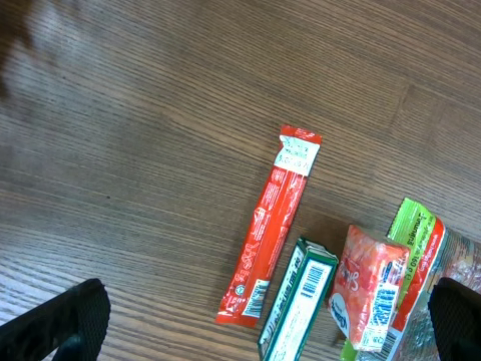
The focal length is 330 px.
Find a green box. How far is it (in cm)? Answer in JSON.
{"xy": [309, 274], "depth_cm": 22.3}
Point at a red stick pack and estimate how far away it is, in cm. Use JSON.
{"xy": [274, 214], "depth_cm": 23.8}
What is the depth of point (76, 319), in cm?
8.0
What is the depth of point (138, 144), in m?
0.224
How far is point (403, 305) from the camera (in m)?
0.250
